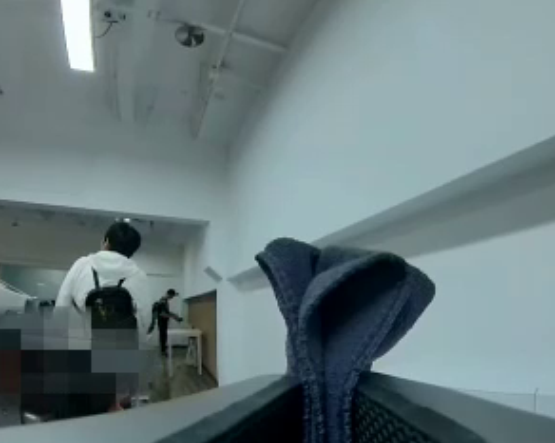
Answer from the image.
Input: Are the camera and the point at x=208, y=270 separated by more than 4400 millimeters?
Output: nope
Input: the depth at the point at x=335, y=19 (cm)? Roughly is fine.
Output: 145 centimeters.
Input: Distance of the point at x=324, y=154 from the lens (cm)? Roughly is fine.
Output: Roughly 140 centimeters from the viewpoint.
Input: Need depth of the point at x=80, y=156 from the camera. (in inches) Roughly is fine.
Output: 113 inches or so.
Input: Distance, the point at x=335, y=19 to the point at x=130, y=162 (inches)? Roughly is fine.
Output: Looks like 102 inches.
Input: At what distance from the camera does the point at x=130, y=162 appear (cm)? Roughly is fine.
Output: Around 309 centimeters.
